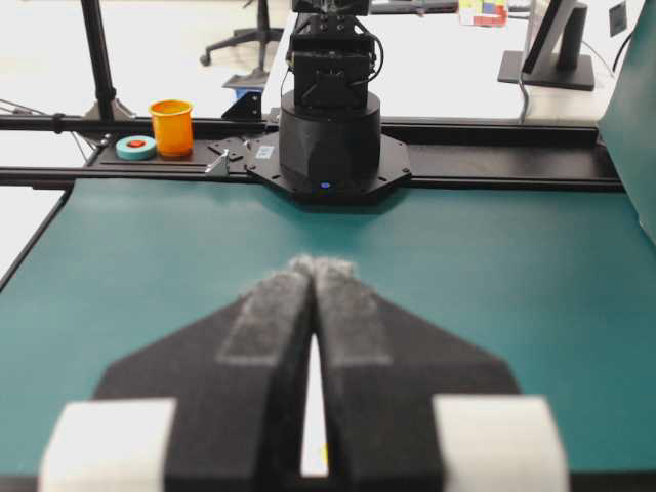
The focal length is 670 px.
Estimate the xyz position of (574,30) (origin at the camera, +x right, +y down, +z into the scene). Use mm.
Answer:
(569, -512, 1511)

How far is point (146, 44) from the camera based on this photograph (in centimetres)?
299.4

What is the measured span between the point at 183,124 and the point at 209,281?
0.31 m

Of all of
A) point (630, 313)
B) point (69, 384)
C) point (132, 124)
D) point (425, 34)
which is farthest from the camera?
point (425, 34)

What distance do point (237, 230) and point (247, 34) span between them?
275.6cm

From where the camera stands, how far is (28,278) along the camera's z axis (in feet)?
2.06

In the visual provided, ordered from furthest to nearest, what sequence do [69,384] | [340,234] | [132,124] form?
[132,124], [340,234], [69,384]

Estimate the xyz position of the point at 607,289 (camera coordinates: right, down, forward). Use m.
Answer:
(0.277, 0.033, 0.650)

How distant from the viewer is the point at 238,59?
121.44 inches

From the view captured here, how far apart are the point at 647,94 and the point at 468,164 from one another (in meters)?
0.22

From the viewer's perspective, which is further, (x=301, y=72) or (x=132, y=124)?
(x=132, y=124)

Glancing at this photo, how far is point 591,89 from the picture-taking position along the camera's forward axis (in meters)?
1.39

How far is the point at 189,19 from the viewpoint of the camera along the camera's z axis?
3.38 m

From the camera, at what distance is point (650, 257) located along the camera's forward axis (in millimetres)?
702

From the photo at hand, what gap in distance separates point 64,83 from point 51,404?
7.173ft

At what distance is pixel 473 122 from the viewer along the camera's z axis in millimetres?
949

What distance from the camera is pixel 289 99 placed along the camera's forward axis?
2.546 feet

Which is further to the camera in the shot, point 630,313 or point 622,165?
point 622,165

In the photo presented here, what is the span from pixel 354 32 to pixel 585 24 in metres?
1.22

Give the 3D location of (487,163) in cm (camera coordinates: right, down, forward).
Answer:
(21.5, -12.1, 87.7)

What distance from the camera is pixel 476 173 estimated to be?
0.85 metres

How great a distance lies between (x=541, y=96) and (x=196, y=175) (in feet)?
2.68
